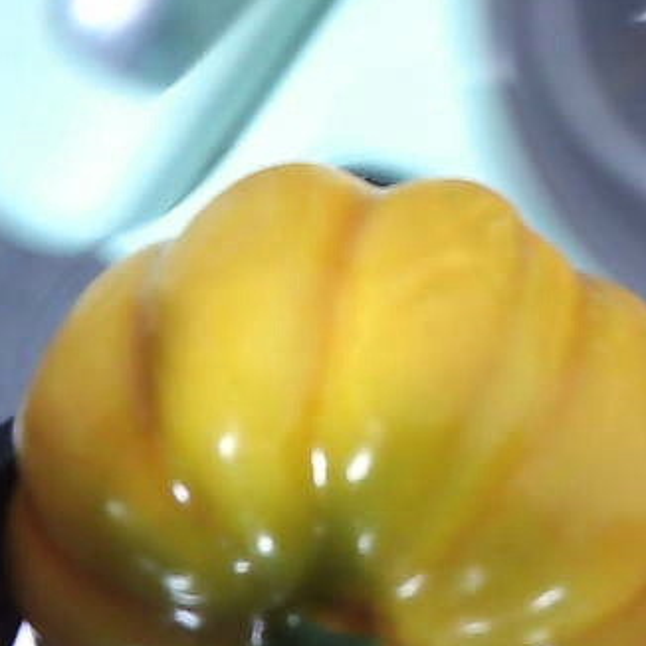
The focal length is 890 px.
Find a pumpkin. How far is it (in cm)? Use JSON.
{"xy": [347, 409], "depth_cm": 7.7}
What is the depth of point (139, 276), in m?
0.095
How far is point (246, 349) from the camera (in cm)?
7.9
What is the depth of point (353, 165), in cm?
24.2
